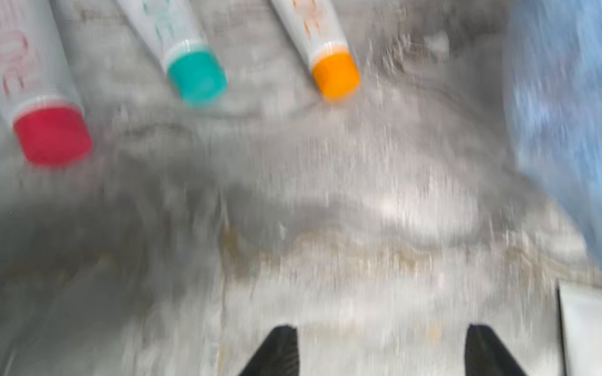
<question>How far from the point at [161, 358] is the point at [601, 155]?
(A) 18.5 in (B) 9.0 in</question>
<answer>B</answer>
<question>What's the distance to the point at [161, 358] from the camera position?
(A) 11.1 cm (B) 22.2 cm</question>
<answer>B</answer>
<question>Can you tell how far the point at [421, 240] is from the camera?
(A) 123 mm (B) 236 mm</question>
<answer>B</answer>
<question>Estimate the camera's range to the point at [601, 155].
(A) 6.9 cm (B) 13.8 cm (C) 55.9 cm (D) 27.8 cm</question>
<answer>B</answer>
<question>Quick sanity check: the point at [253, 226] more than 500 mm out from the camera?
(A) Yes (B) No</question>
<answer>B</answer>
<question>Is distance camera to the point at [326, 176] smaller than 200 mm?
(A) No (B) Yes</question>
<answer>A</answer>
